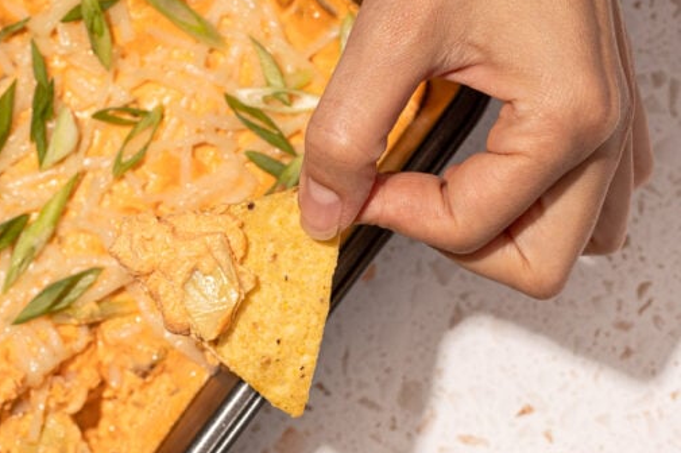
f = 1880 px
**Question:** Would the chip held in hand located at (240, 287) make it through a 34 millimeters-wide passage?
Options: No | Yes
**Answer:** No

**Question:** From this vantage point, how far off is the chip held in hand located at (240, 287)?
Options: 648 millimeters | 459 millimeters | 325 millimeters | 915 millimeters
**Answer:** 459 millimeters

